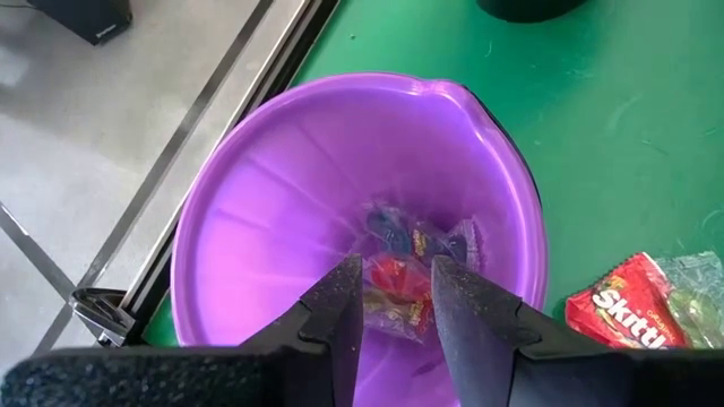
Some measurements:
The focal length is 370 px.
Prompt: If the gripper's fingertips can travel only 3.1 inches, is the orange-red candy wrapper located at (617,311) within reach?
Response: No.

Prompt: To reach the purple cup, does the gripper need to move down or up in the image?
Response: Up.

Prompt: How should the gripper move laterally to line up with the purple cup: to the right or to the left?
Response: Left.

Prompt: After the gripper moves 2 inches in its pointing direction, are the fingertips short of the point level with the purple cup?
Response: Yes.

